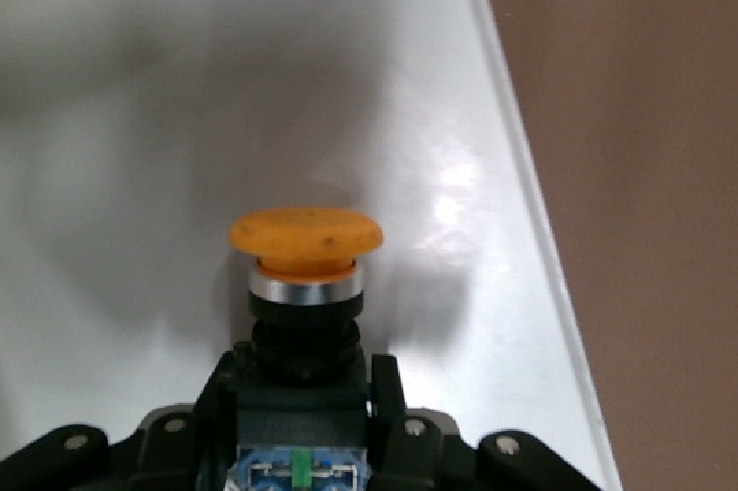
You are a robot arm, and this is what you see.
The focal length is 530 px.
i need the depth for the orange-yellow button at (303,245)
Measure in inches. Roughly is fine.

5 in

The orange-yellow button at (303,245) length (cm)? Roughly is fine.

4 cm

